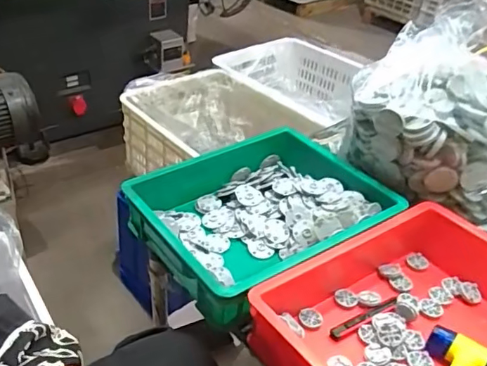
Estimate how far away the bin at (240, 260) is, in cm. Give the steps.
Edge pixels: (207, 323), (391, 190)
True span ≈ 34.7 cm
Span in pixels = √((391 − 207)² + (323 − 190)²) = 227 px
Focal length ≈ 490 px
Distance = focal length × true span / span in pixels = 490 × 34.7 / 227 = 74.9 cm
